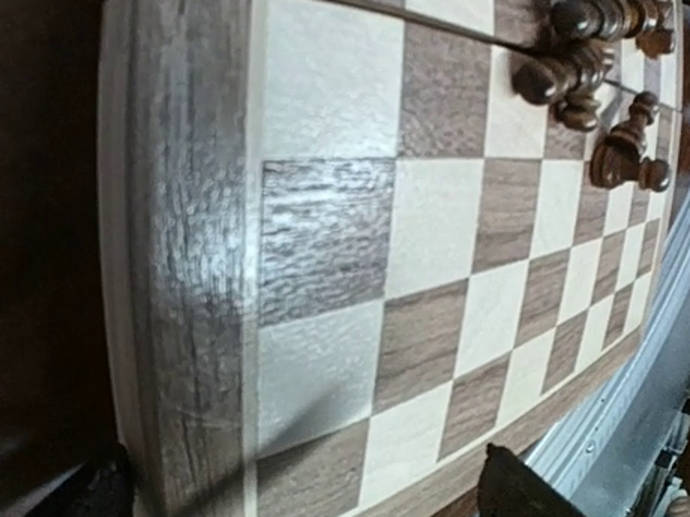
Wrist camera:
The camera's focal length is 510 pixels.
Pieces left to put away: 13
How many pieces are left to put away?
There are 13 pieces left to put away.

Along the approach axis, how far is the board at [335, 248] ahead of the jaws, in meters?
0.024 metres

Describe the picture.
A close, tilted view shows a wooden checkered chessboard with several dark brown chess pieces near its far corner.

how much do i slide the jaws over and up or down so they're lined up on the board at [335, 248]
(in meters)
Right: 0.005 metres; up: 0.040 metres

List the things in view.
A chessboard, dark chess pieces, a metallic strip and dark gripper tips.

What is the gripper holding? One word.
Nothing

